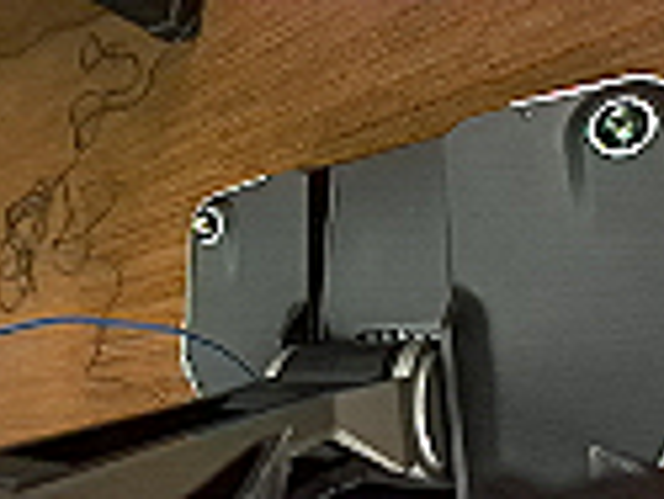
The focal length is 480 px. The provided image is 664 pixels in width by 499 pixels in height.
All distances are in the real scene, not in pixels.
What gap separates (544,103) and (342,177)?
28.4 centimetres

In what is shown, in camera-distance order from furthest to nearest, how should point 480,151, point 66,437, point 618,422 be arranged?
point 480,151
point 618,422
point 66,437

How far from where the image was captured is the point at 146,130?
40.37 inches

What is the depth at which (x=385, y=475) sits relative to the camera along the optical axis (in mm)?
413

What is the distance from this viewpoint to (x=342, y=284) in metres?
0.617

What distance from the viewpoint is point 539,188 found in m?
0.459

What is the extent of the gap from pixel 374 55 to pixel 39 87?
3.110 ft

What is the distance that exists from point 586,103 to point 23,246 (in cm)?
127.5

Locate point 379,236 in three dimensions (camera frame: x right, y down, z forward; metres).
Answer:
(0.061, -0.017, 0.605)

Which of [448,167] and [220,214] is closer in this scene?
[448,167]

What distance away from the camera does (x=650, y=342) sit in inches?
15.38

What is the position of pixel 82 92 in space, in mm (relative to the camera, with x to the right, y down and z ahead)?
(-571, -362, 1147)

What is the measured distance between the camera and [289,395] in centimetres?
35.6

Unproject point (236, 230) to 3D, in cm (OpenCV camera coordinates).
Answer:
(-13.6, -2.7, 70.2)

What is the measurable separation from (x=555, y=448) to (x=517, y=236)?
197 millimetres

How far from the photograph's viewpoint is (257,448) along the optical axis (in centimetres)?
27.1

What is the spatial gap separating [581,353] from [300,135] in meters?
0.525

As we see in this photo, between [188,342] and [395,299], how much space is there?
12.89 inches

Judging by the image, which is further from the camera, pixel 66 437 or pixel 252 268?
pixel 252 268

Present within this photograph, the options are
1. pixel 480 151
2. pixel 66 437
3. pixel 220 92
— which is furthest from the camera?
pixel 220 92

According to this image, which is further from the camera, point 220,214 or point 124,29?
point 124,29

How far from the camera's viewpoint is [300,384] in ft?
1.345

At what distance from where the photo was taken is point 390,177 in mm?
622
